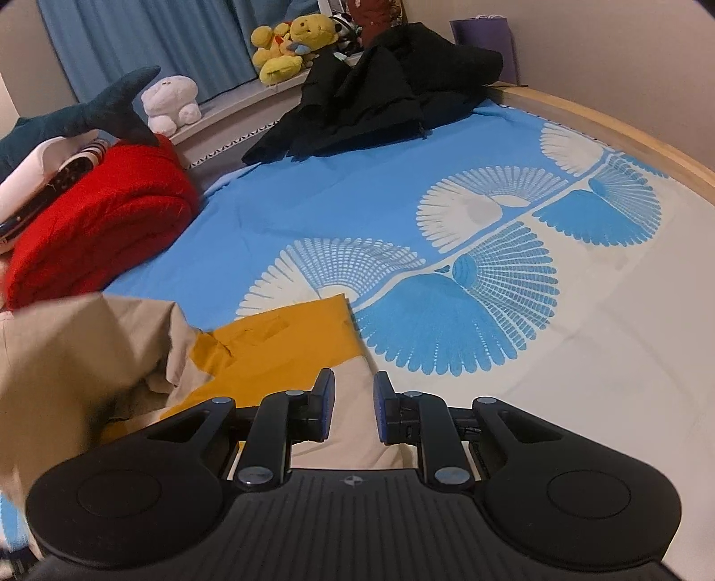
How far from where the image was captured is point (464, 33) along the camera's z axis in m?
0.849

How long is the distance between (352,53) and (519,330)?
1.256 metres

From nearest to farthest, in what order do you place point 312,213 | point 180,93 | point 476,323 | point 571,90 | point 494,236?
point 476,323, point 494,236, point 312,213, point 571,90, point 180,93

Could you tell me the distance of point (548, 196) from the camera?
1.402 feet

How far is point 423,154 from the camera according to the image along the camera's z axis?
60.3 centimetres

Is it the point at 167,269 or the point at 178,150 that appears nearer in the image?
the point at 167,269

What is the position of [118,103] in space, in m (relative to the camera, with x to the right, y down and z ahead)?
(-0.572, -0.471, 0.549)

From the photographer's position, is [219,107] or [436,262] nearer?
[436,262]

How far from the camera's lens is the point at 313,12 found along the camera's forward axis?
126.1 cm

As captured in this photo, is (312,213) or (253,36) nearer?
(312,213)

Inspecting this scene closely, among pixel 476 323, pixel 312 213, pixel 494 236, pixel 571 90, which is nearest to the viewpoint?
pixel 476 323

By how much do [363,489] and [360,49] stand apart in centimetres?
144.0

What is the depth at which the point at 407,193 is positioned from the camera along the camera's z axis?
52.5cm

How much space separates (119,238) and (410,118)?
685 mm

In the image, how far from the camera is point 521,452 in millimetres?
60

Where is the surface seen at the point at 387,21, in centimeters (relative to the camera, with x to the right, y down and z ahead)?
(11.5, -102.1, 91.7)

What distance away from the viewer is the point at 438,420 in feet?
0.263

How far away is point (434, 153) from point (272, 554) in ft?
2.183

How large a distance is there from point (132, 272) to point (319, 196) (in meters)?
0.476

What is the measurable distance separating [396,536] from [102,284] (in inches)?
34.07

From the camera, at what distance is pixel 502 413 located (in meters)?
0.081

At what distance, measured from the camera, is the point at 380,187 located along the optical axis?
0.562 meters

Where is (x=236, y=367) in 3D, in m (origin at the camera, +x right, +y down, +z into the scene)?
(-0.127, 0.072, 0.334)
